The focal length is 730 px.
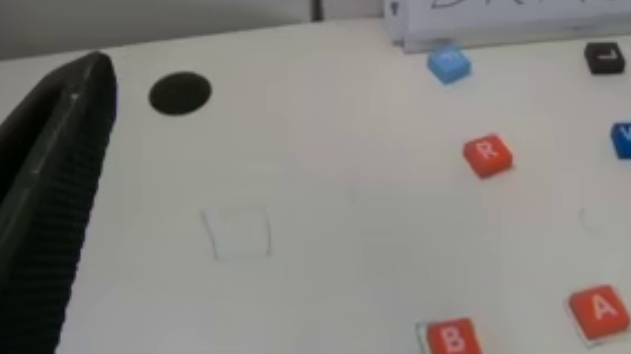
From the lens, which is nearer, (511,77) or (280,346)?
(280,346)

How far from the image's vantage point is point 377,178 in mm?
603

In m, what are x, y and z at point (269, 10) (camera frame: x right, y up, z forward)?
(-0.046, 0.169, 0.720)

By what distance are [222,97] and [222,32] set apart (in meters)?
0.099

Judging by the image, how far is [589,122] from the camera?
2.081 feet

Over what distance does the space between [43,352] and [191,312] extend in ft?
1.454

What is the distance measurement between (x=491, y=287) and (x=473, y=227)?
0.176 ft

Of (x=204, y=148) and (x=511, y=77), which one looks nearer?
(x=204, y=148)

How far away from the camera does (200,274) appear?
0.550 m

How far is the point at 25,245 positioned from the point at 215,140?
21.71 inches

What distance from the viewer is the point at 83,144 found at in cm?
10.9

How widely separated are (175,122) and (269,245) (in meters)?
0.162

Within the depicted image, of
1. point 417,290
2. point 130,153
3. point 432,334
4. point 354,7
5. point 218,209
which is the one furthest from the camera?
point 354,7

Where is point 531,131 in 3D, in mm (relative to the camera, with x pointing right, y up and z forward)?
(190, 41, 631)

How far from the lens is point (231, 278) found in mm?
546

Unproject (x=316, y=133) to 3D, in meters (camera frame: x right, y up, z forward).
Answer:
(0.001, 0.039, 0.637)

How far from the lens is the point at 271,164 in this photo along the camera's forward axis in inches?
24.24

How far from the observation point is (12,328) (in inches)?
3.35

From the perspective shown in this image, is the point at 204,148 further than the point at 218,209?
Yes

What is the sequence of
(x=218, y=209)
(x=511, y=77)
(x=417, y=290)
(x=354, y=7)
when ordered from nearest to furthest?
1. (x=417, y=290)
2. (x=218, y=209)
3. (x=511, y=77)
4. (x=354, y=7)

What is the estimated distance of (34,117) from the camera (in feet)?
0.337

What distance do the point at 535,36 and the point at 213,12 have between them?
12.66 inches

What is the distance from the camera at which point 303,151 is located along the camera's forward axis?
0.624 m
